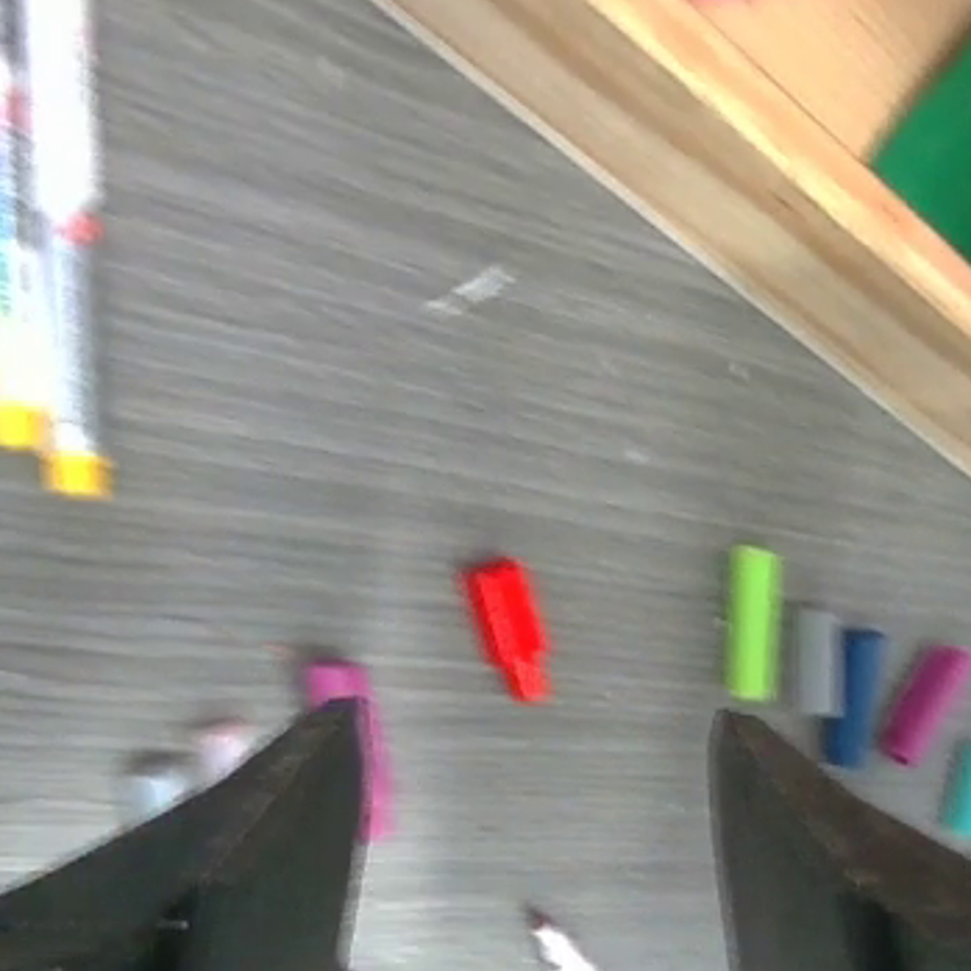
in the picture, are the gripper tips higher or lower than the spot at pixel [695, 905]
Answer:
higher
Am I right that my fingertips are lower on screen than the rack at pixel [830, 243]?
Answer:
yes
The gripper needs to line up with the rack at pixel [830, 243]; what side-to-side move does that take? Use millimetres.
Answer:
right 68 millimetres
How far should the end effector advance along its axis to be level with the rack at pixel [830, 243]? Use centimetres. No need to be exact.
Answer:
15 centimetres
